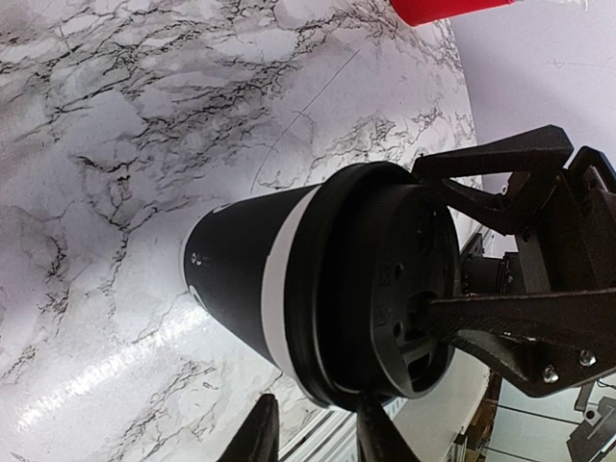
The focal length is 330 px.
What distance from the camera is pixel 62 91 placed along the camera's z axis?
114 mm

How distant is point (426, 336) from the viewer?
4.11 inches

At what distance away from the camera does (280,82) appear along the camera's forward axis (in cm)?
21.1

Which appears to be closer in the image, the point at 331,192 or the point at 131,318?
the point at 331,192

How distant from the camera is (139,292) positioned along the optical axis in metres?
0.15

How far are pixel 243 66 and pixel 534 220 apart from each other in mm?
197

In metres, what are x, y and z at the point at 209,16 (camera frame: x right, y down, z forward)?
(-0.066, -0.139, 0.166)

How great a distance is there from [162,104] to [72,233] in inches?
3.25

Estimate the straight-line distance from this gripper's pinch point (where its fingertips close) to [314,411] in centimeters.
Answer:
18.9

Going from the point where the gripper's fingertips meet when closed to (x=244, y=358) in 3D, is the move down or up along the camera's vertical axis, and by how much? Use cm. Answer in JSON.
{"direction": "down", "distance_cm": 2.7}

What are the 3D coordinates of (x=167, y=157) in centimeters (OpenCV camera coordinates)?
(-7.9, -4.3, 16.0)

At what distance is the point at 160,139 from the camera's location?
0.512 ft

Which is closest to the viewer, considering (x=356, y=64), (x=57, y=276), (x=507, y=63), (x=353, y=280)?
(x=353, y=280)

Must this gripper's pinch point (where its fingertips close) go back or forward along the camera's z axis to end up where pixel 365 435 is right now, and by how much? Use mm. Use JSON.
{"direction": "back", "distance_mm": 21}

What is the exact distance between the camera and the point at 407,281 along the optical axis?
0.09m

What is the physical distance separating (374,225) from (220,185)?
0.12 metres

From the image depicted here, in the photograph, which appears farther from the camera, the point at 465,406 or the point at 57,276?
the point at 465,406

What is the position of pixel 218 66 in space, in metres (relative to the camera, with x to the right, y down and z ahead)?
(-0.059, -0.105, 0.175)

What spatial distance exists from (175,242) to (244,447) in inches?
5.04

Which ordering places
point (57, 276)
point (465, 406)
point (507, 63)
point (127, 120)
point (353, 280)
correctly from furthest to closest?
point (465, 406) → point (507, 63) → point (127, 120) → point (57, 276) → point (353, 280)

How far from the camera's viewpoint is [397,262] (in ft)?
0.30

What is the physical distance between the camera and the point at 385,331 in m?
0.09

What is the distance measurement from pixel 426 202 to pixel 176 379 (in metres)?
0.17

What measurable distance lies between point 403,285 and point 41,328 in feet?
0.53

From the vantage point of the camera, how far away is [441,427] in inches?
20.75

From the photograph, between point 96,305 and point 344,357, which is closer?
point 344,357

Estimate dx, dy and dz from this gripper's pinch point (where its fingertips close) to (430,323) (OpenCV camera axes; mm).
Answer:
(36, -25, 4)
